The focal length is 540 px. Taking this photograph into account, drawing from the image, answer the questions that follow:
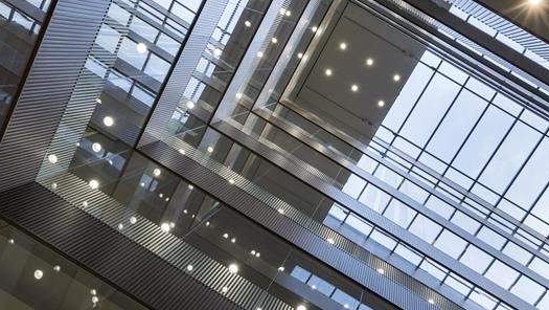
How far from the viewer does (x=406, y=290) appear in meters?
10.1

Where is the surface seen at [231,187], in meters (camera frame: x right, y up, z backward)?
(-0.81, -0.64, -10.44)

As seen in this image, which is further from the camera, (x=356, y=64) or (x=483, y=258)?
(x=356, y=64)

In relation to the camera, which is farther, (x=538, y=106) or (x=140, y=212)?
(x=538, y=106)

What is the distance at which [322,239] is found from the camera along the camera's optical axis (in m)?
10.3

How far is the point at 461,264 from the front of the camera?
12.7m

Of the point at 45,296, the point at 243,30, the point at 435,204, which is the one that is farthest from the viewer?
the point at 435,204

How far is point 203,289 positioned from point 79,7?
3824 mm

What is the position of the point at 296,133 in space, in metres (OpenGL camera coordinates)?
(0.62, 0.58, -14.83)

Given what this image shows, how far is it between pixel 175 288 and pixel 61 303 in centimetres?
141

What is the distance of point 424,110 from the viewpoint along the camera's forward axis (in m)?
19.2

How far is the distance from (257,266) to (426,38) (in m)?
8.68

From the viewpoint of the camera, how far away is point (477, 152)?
62.8 feet

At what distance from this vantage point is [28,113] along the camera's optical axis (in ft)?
22.5

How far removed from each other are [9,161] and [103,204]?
1.43m

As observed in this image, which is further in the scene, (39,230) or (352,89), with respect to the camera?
(352,89)

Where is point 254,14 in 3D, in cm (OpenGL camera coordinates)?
(-43, 316, -1233)

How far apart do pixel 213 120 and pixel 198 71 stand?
1661mm

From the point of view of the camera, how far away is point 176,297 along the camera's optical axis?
671 centimetres

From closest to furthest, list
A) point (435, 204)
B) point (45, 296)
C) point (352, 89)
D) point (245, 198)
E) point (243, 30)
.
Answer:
point (45, 296)
point (245, 198)
point (243, 30)
point (435, 204)
point (352, 89)

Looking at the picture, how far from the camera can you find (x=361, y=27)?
1723 cm

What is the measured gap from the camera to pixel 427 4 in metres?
9.49

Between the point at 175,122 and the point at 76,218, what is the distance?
406 centimetres
